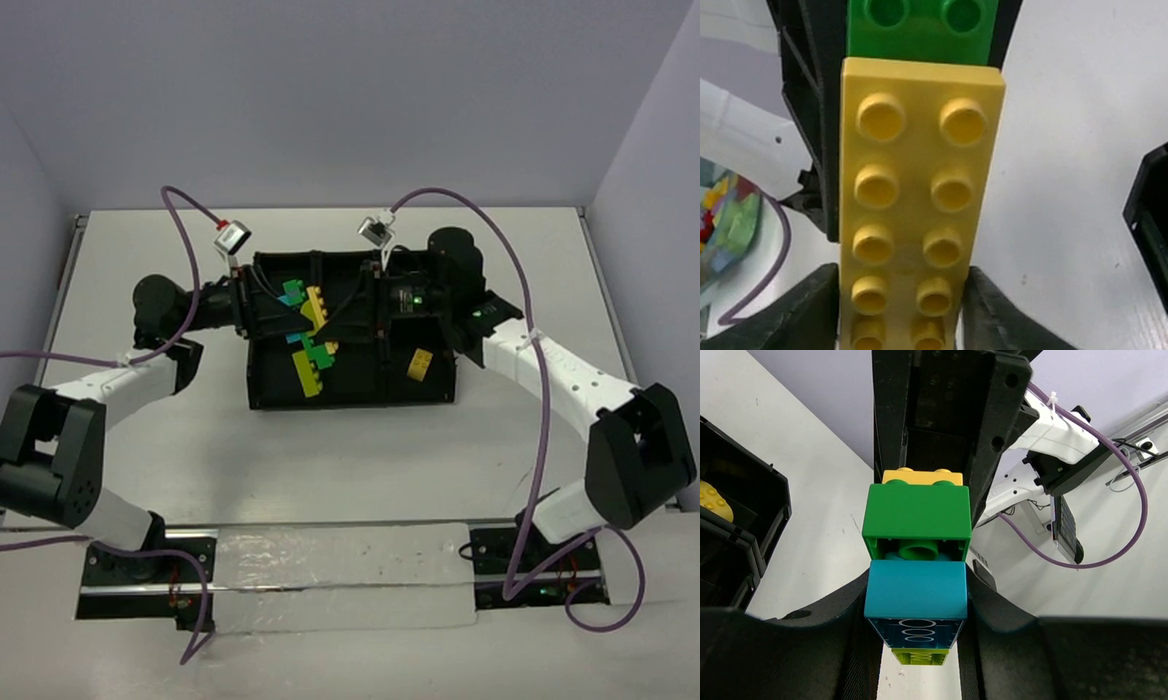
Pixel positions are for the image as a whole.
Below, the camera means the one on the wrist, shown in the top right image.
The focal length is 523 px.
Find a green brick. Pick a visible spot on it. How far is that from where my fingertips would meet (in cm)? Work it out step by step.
Where the fingertips would meet: pixel (899, 274), depth ≈ 14.9 cm
Green brick: pixel (925, 7), depth ≈ 10.6 cm
Ahead = object depth - fingertip depth = 10.6 - 14.9 = -4.3 cm
Right of the fingertips ≈ 0.7 cm
Down from the fingertips ≈ -6.0 cm
Straight-line distance = √(ahead² + right² + down²) = √((-4.3)² + 0.7² + (-6.0)²) = 7.4 cm
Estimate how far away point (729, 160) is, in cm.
46.6
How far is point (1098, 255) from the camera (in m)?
0.407
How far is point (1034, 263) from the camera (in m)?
0.449
